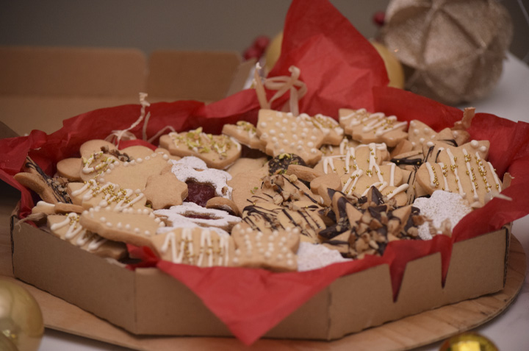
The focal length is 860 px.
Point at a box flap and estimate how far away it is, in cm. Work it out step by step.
Pixel: (191, 74)
Endpoints: (148, 77), (236, 71)
Apparent size = sqrt((236 - 148)**2 + (77 - 71)**2) = 88 px
Actual size ~ 9.5 cm
Depth = focal length * actual size / apparent size = 860 * 9.5 / 88 = 92.8 cm
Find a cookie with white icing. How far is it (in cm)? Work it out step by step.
Pixel: (196, 217)
Endpoints: (154, 213), (240, 220)
Apparent size = sqrt((240 - 154)**2 + (220 - 213)**2) = 86 px
Actual size ~ 5.7 cm
Depth = focal length * actual size / apparent size = 860 * 5.7 / 86 = 57.0 cm
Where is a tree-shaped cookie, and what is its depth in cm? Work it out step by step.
Pixel: (297, 134)
Endpoints: (256, 129), (342, 138)
Apparent size = sqrt((342 - 256)**2 + (138 - 129)**2) = 86 px
Actual size ~ 6.6 cm
Depth = focal length * actual size / apparent size = 860 * 6.6 / 86 = 66.0 cm
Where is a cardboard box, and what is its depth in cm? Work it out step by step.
Pixel: (313, 318)
Endpoints: (15, 274), (500, 289)
Apparent size = sqrt((500 - 15)**2 + (289 - 274)**2) = 485 px
Actual size ~ 29.0 cm
Depth = focal length * actual size / apparent size = 860 * 29.0 / 485 = 51.4 cm
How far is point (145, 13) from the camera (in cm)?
117.1
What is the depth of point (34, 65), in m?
0.917
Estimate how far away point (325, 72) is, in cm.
71.9
